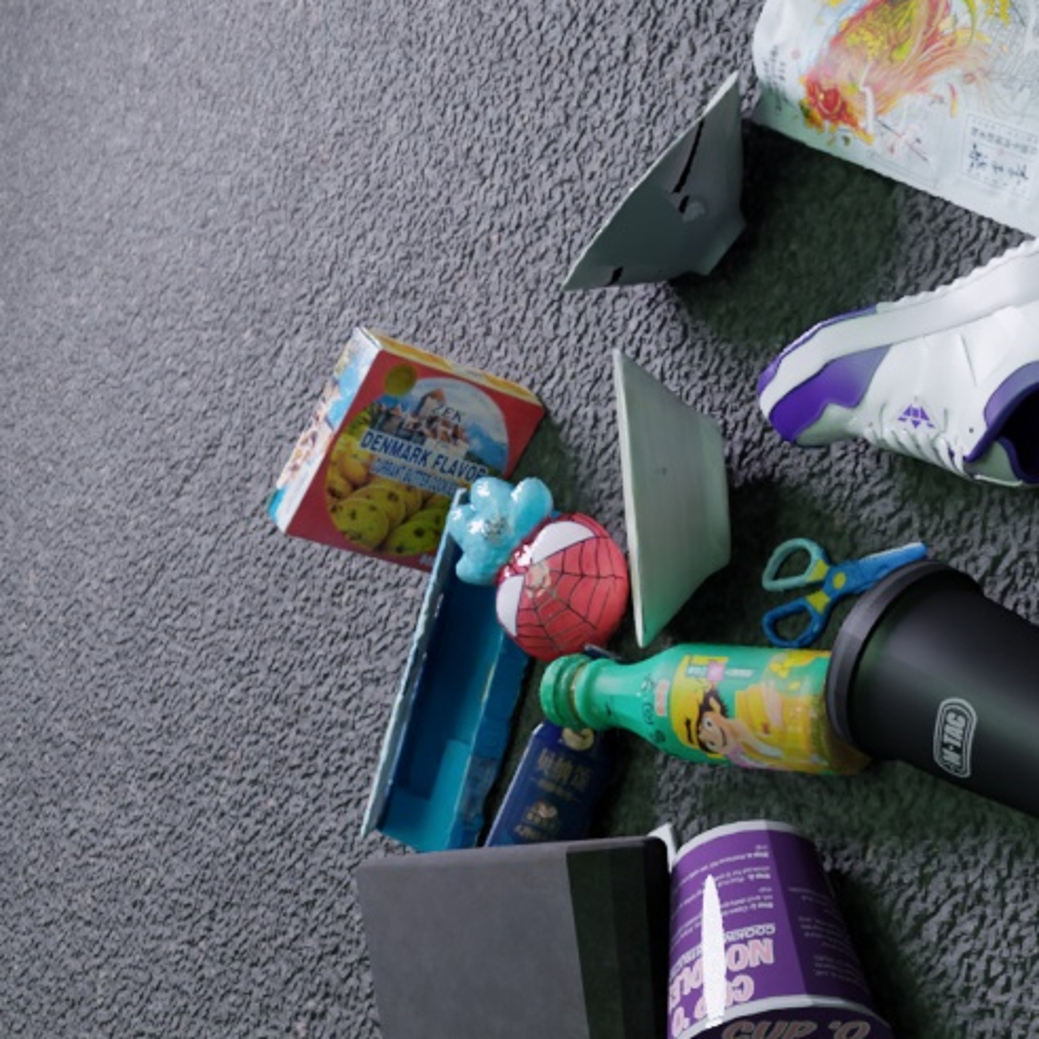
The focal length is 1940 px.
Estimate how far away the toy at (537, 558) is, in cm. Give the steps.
Edges: (472, 483), (608, 641)
Physical size across the line of sight ≈ 13.2 cm
Apparent size = √((608 - 472)² + (641 - 483)²) = 208 px
Depth = focal length · physical size / apparent size = 1940 · 13.2 / 208 = 123.1 cm
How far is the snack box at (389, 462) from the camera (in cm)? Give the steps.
Edges: (443, 358), (344, 549)
Physical size across the line of sight ≈ 14.6 cm
Apparent size = √((443 - 344)² + (549 - 358)²) = 215 px
Depth = focal length · physical size / apparent size = 1940 · 14.6 / 215 = 131.7 cm
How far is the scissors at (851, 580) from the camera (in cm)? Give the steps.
Edges: (772, 553), (927, 556)
Physical size across the line of sight ≈ 8.8 cm
Apparent size = √((927 - 772)² + (556 - 553)²) = 155 px
Depth = focal length · physical size / apparent size = 1940 · 8.8 / 155 = 110.1 cm
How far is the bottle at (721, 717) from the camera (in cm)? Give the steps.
Edges: (535, 696), (830, 713)
Physical size across the line of sight ≈ 16.7 cm
Apparent size = √((830 - 535)² + (713 - 696)²) = 295 px
Depth = focal length · physical size / apparent size = 1940 · 16.7 / 295 = 109.8 cm
